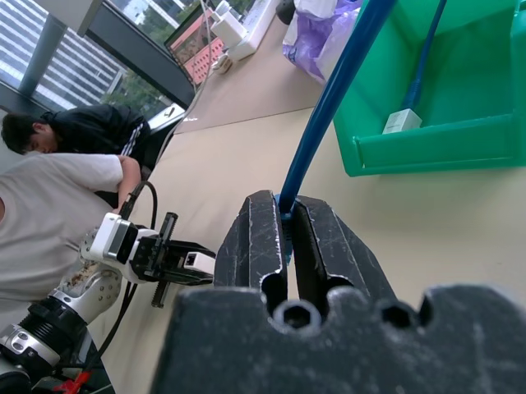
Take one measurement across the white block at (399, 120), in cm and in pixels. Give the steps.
Real span ≈ 2.4 cm
Endpoints: (385, 124), (418, 117)
Span in pixels = sqrt((418 - 385)^2 + (124 - 117)^2) = 34 px
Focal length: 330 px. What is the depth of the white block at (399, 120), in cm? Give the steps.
Depth = focal length * real span / span in pixels = 330 * 2.4 / 34 = 23.3 cm
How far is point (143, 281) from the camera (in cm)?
35.8
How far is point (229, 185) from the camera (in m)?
0.42
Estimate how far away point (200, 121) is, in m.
0.64
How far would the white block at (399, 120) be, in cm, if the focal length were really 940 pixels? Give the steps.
Depth = focal length * real span / span in pixels = 940 * 2.4 / 34 = 66.4 cm
